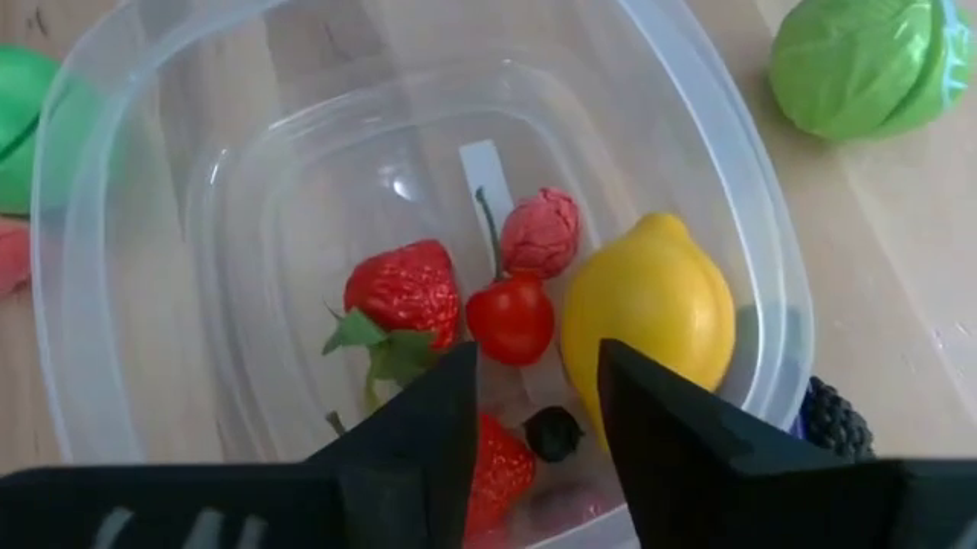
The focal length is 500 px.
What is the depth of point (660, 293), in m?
0.114
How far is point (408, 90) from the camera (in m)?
0.179
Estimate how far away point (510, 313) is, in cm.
12.5
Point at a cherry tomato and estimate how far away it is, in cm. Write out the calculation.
Location: (512, 317)
Opposite edges: (494, 282), (534, 361)
Size in the image = √((534 - 494)² + (361 - 282)²) = 89 px
Actual size ≈ 2.3 cm
Depth = focal length · actual size / size in the image = 500 · 2.3 / 89 = 12.9 cm
